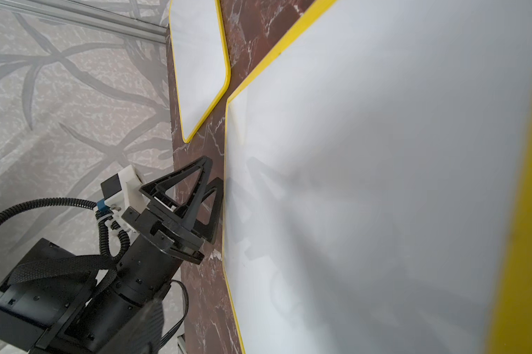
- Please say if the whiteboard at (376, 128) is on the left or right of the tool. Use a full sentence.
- For alignment with the whiteboard at (376, 128), the direction of travel is right.
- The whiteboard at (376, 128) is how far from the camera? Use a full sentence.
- By my estimate, the whiteboard at (376, 128) is 5.5 inches from the camera.
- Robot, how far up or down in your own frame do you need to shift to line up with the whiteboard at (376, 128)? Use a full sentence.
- In the gripper's frame, the whiteboard at (376, 128)'s up/down displacement from the approach line is 1.9 inches up.
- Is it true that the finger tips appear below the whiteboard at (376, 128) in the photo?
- Yes.
